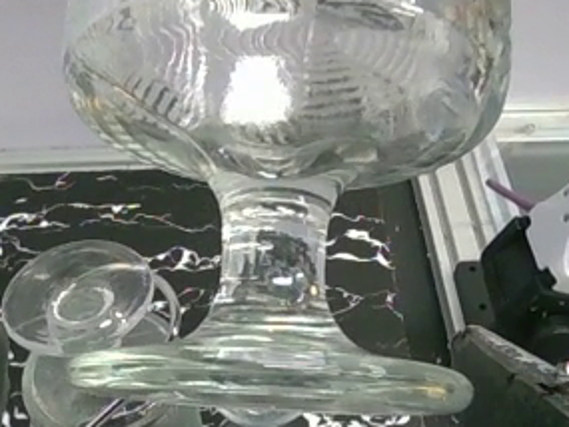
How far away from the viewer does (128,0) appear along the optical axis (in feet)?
0.336

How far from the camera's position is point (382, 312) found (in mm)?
685

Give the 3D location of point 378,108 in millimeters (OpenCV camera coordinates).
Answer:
(13, -14, 108)

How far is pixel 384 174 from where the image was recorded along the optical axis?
0.120 m

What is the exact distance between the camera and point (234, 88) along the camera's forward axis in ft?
0.340

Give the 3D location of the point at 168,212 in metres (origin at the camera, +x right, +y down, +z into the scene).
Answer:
(-0.112, -0.001, 0.745)

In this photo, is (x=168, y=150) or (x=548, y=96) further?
(x=548, y=96)

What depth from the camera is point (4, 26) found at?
0.728 m

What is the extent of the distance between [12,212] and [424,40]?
0.693 metres

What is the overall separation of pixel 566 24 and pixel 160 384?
780 mm

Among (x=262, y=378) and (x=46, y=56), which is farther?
(x=46, y=56)

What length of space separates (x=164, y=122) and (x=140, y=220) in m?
0.641

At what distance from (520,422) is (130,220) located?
2.135 ft

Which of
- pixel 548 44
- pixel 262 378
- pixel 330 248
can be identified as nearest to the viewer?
pixel 262 378

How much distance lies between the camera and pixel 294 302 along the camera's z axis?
0.352 feet

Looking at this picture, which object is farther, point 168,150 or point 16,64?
point 16,64

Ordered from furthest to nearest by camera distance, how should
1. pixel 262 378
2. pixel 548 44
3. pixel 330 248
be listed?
pixel 548 44
pixel 330 248
pixel 262 378

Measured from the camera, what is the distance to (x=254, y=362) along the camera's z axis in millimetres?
99

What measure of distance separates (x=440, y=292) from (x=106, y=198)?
328 mm

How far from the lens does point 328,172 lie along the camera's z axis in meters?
0.113

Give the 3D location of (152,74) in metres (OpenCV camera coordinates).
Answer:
(-0.018, -0.019, 0.105)

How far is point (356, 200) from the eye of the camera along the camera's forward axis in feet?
2.518

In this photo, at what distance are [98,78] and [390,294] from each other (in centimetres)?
60.8
